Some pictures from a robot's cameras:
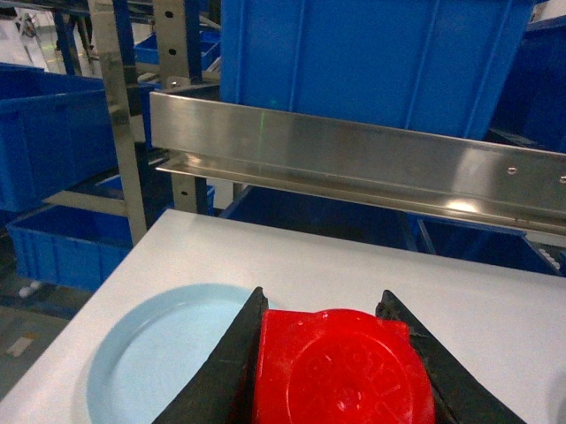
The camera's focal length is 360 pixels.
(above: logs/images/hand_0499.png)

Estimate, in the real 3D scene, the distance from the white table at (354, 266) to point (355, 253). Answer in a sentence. They're about 2.9 centimeters apart.
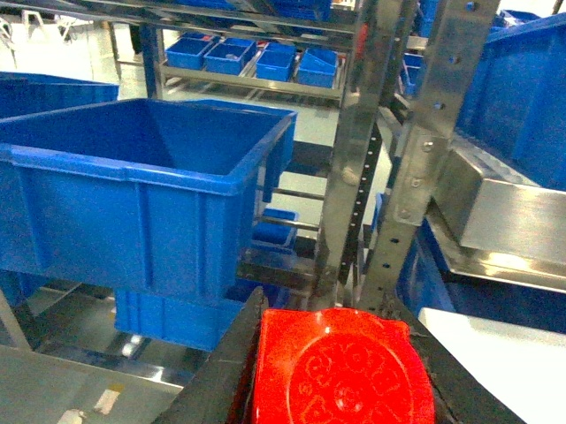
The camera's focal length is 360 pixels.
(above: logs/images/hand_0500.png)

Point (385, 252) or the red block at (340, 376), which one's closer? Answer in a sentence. The red block at (340, 376) is the nearer one.
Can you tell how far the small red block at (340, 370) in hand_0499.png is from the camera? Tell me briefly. Roughly 6.6 centimeters.
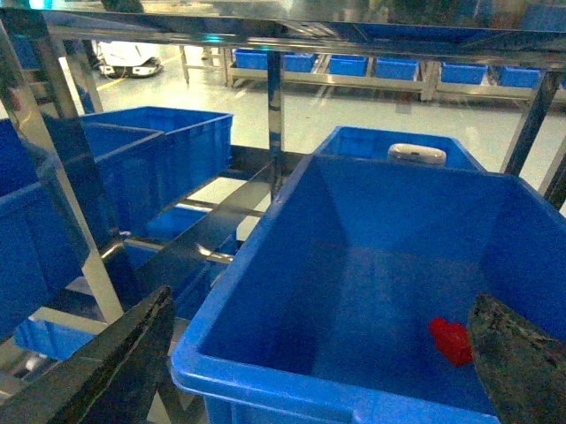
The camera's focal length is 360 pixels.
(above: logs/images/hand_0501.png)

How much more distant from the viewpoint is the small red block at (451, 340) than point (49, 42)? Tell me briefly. By about 12.1 centimeters.
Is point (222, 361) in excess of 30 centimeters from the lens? No.
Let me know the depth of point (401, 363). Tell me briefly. Around 43.6 centimeters.
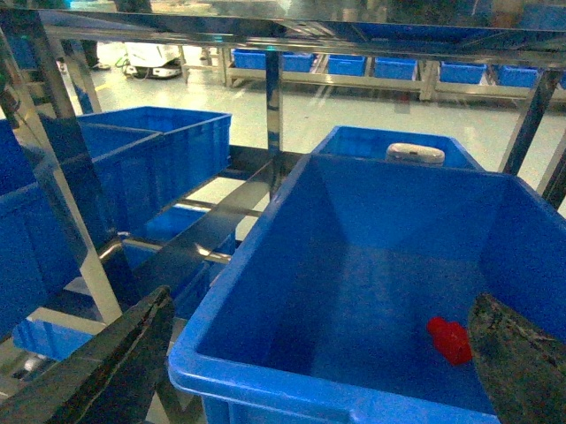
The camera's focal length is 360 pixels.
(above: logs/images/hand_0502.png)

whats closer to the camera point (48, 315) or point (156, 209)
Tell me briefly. Closer: point (48, 315)
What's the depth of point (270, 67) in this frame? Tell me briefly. Depth: 93.7 centimeters.
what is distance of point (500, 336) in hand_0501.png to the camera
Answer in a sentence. I'd estimate 8.4 centimeters.
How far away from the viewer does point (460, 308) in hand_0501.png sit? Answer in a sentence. Its depth is about 52.8 centimeters.
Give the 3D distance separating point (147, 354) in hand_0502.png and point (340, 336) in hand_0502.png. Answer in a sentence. The distance is about 42.8 centimeters.
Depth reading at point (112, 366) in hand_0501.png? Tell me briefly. About 6.9 centimeters from the camera.
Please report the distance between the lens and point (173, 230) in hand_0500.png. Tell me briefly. 37.4 centimeters or so.
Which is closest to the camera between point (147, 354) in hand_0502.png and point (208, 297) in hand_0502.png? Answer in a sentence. Point (147, 354) in hand_0502.png is in front.
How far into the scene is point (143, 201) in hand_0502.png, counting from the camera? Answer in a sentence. It's 70.8 centimeters away.
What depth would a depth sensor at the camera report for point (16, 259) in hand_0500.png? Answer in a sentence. It's 41.5 centimeters away.
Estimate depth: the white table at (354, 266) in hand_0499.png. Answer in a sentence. It's roughly 47.2 centimeters from the lens.
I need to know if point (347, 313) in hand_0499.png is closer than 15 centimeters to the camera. Yes.
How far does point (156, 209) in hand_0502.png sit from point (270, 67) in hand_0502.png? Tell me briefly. Roughly 48.4 centimeters in a straight line.
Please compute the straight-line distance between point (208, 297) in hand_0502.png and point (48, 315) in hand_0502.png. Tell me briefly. 38.5 centimeters
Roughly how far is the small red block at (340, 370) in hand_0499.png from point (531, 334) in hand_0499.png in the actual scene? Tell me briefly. Straight line: 44.9 centimeters.
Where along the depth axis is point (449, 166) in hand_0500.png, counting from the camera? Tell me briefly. Roughly 41.8 centimeters from the viewpoint.
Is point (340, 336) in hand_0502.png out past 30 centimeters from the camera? Yes.
